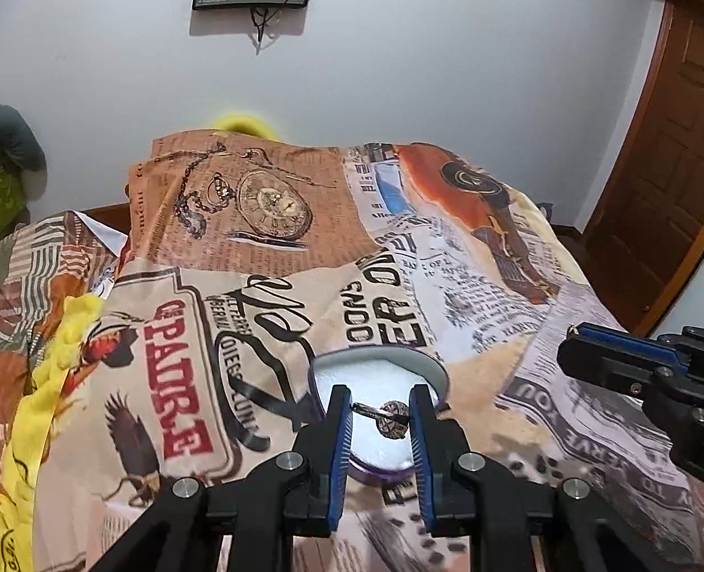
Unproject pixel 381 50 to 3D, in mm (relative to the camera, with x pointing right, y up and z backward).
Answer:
(91, 924, -1112)

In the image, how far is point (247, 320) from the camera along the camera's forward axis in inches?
11.89

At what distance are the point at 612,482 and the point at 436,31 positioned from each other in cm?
149.8

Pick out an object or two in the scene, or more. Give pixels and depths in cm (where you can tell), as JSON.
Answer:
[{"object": "purple heart-shaped box", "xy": [376, 375], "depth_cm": 24.6}, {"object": "wooden door", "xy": [690, 134]}, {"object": "silver ring", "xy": [388, 415]}, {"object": "yellow cloth", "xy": [46, 375]}, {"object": "newspaper-print blanket", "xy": [281, 285], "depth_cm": 38.3}]

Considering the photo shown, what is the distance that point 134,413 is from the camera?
0.20 meters

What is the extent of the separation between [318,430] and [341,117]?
4.552 feet

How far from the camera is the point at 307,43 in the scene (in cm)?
104.0

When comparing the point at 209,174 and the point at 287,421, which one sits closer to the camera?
the point at 287,421

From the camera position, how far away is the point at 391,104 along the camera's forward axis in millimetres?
1280

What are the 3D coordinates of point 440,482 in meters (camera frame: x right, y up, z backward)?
(0.021, -0.047, -0.071)

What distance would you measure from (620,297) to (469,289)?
1.91 m

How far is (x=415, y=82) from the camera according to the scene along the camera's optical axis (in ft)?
4.03

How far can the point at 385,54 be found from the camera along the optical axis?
1.13 metres

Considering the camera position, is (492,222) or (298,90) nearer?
(492,222)

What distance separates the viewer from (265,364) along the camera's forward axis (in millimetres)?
255

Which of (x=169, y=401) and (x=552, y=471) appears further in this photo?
(x=169, y=401)

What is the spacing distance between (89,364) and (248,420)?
0.486ft

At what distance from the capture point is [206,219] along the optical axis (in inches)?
17.35
